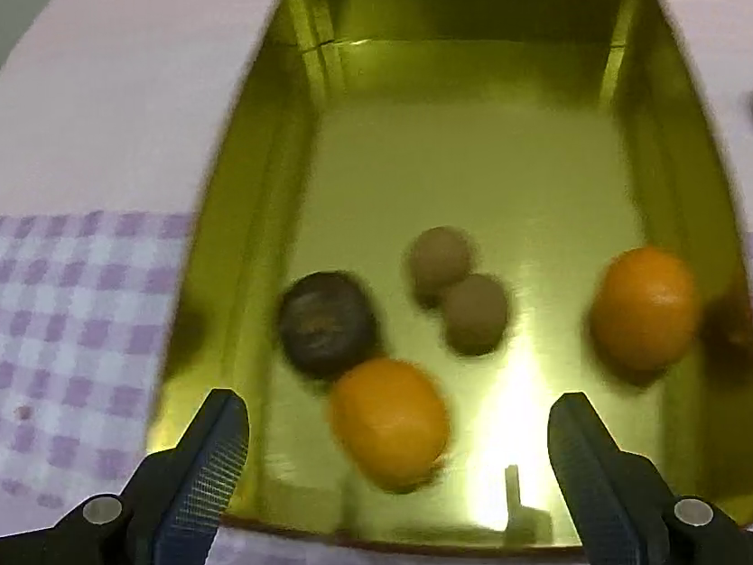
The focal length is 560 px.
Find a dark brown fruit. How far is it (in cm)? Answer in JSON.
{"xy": [325, 312], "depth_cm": 17.8}
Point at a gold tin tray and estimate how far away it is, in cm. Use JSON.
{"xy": [520, 105], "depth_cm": 24.2}
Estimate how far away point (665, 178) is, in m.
0.215
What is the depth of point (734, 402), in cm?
14.2
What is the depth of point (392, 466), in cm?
14.9
